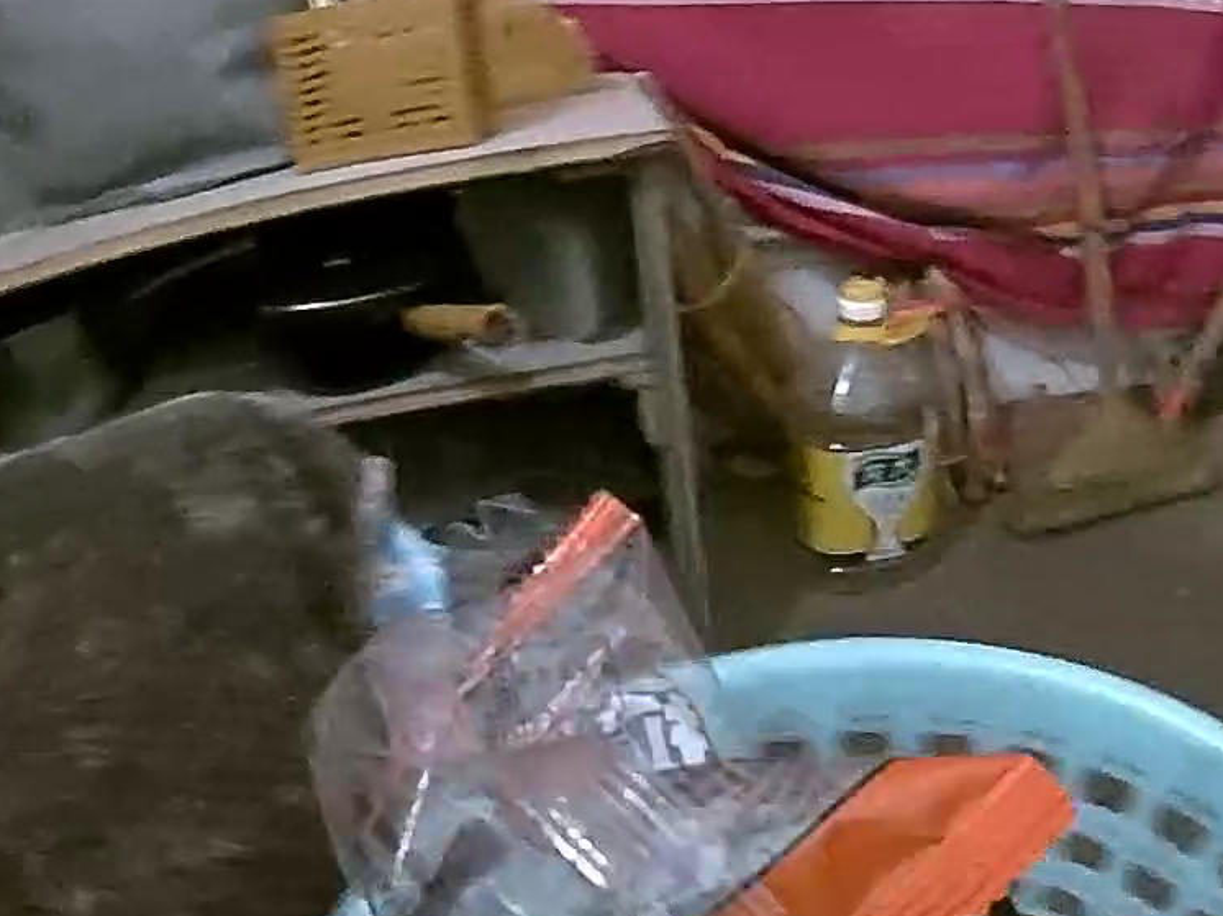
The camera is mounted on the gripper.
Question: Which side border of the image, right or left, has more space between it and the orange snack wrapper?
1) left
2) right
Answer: 1

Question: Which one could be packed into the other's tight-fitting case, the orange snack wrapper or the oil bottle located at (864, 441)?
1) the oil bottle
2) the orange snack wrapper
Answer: 2

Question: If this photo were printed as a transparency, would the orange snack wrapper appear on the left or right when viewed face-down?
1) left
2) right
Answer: 1

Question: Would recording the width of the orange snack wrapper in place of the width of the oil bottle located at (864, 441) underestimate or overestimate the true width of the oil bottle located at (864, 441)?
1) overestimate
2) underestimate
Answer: 2

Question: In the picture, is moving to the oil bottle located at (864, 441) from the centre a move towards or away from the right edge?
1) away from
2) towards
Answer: 2

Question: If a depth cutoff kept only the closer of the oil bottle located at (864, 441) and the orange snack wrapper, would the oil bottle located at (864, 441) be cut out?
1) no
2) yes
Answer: 2

